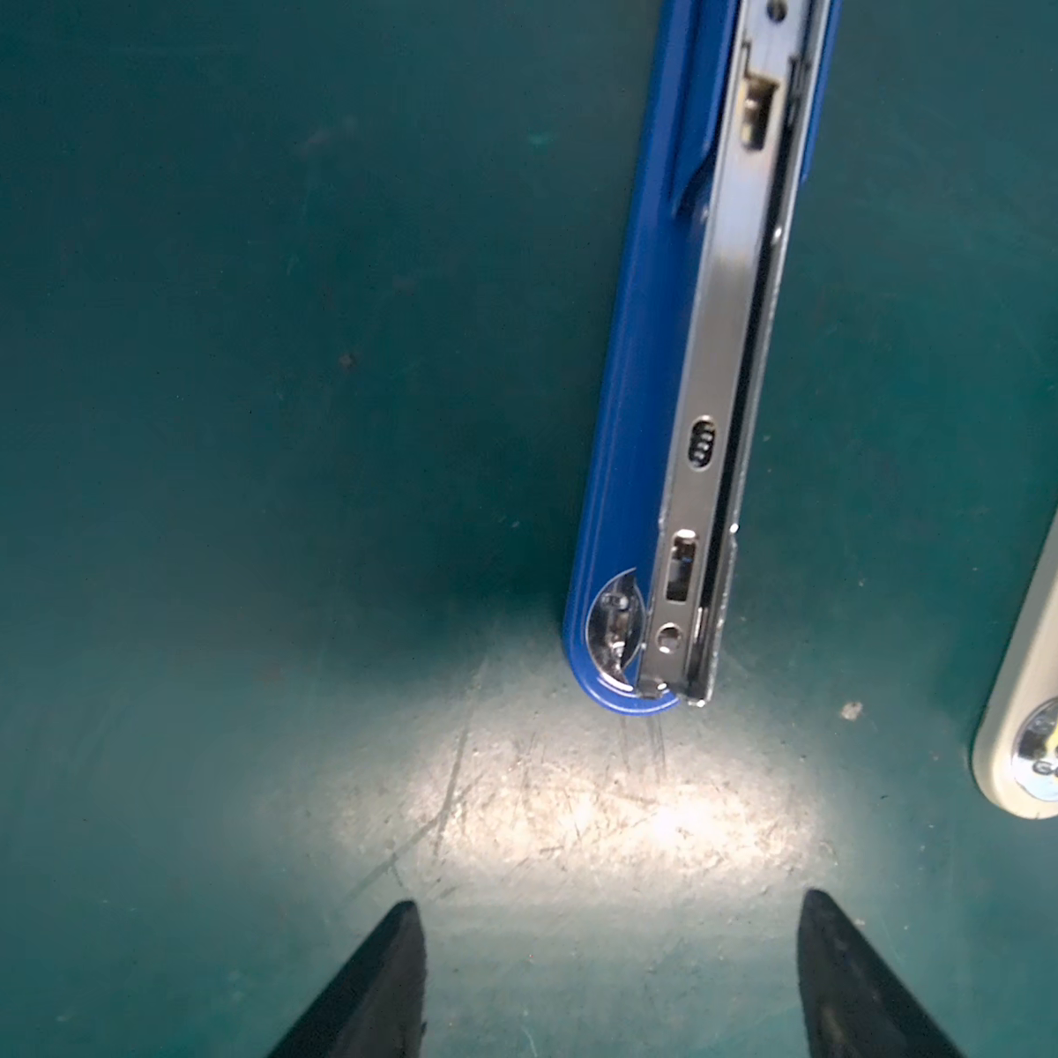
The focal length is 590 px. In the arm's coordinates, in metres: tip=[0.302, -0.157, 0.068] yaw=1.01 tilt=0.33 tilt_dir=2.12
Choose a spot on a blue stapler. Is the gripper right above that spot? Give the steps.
Blue stapler: at (628, 413)
Spot straight below the gripper: (567, 731)
Offset right in the picture: about 0.014 m
Offset up in the picture: about 0.074 m
Picture right, in the arm's axes = (cos(yaw), sin(yaw)) = (cos(1.01), sin(1.01)) = (0.532, 0.847)
Picture up, in the arm's axes = (-sin(yaw), cos(yaw)) = (-0.847, 0.532)
Move = offset right * picture right + offset up * picture up = 0.014 * (0.532, 0.847) + 0.074 * (-0.847, 0.532) = (-0.055, 0.051) m
Goal = tip + move = (0.302, -0.157) + (-0.055, 0.051) = (0.247, -0.106) m
Length of the move = sqrt((-0.055)^2 + 0.051^2) = 0.075 m
Lined up (within 0.02 m)? 0.075 >= 0.02, so no
